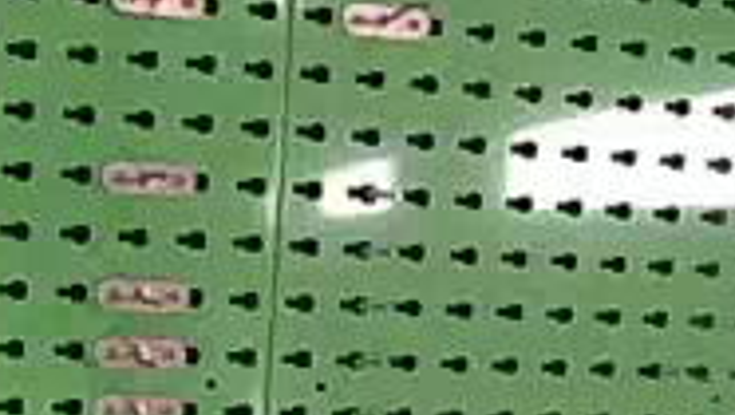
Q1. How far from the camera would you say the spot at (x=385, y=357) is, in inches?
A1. 30.5 in.

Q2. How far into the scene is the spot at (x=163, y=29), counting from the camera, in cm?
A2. 72.2 cm.

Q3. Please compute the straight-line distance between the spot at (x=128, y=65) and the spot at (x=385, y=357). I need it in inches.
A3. 13.4 in.

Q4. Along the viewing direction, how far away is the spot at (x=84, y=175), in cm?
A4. 71.8 cm.

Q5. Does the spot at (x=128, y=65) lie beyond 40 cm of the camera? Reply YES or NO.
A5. YES.

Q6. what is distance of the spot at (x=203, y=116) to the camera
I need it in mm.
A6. 731 mm.

